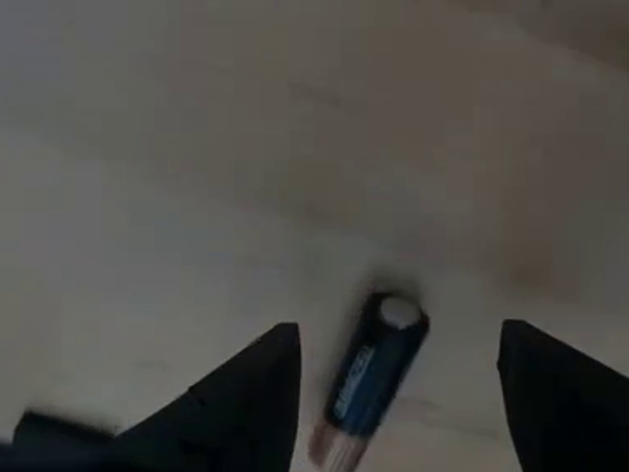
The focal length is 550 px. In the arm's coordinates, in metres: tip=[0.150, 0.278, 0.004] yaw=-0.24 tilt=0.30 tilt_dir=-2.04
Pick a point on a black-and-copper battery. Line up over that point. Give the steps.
Black-and-copper battery: at (374, 381)
Spot straight below the gripper: (397, 329)
Gap right in the image ≈ -0.004 m
Gap up in the image ≈ -0.013 m
Image right, in the arm's axes = (cos(yaw), sin(yaw)) = (cos(-0.24), sin(-0.24)) = (0.971, -0.238)
Image up, in the arm's axes = (-sin(yaw), cos(yaw)) = (0.238, 0.971)
Move = gap right × image right + gap up × image up = -0.004 × (0.971, -0.238) + (-0.013) × (0.238, 0.971) = (-0.007, -0.012) m
New position = tip + move = (0.150, 0.278) + (-0.007, -0.012) = (0.143, 0.266) m
Length of the move = √((-0.007)² + (-0.012)²) = 0.014 m
Lined up already (within 0.02 m)? 0.014 < 0.02, so yes
